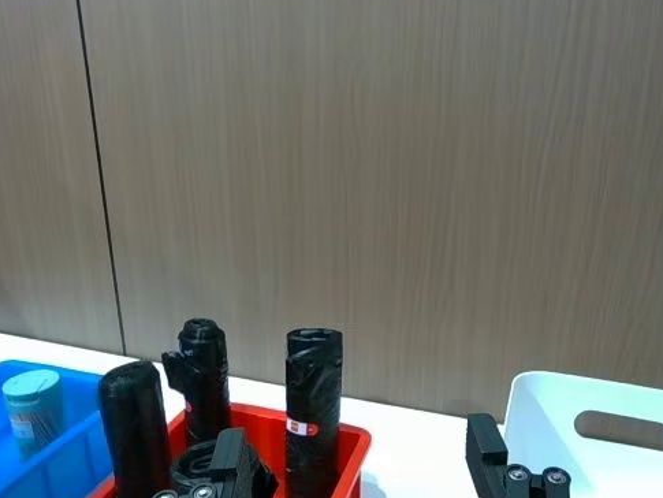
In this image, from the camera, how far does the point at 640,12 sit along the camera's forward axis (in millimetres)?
456

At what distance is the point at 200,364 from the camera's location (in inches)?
17.53

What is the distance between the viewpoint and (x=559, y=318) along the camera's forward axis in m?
0.546

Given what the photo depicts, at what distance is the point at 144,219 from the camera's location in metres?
0.681

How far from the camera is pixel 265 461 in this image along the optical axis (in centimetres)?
50.0

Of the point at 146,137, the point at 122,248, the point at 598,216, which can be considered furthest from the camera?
the point at 122,248

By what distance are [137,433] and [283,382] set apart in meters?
0.328

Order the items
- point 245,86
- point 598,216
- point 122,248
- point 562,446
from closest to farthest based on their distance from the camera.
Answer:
point 562,446
point 598,216
point 245,86
point 122,248

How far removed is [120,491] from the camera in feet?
1.235

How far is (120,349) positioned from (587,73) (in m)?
0.662

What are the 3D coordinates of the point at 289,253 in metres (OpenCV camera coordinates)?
(-0.049, 0.006, 0.629)

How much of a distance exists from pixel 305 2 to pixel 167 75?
0.183 meters

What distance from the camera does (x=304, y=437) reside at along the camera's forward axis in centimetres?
42.7

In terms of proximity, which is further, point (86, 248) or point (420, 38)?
point (86, 248)

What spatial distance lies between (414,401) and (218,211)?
323 millimetres

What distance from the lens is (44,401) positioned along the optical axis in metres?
0.506

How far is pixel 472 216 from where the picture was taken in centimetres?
54.8

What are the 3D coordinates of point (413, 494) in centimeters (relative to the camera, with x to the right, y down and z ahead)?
(7.6, 22.9, 48.9)

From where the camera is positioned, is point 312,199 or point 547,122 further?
point 312,199

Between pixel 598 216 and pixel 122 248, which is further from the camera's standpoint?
pixel 122 248

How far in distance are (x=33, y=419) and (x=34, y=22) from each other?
0.460 metres

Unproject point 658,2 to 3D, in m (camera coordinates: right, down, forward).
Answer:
(0.275, -0.208, 0.450)

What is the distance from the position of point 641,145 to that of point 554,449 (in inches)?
11.36
